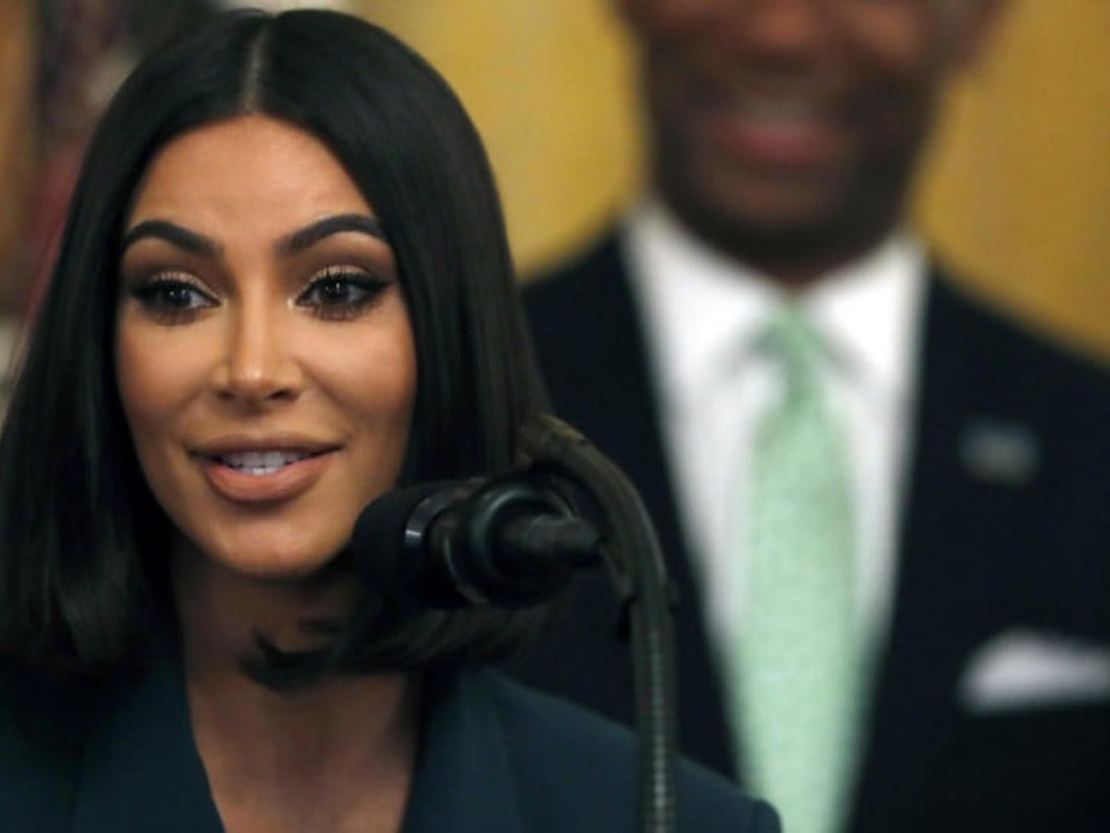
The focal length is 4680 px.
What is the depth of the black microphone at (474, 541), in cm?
308.6
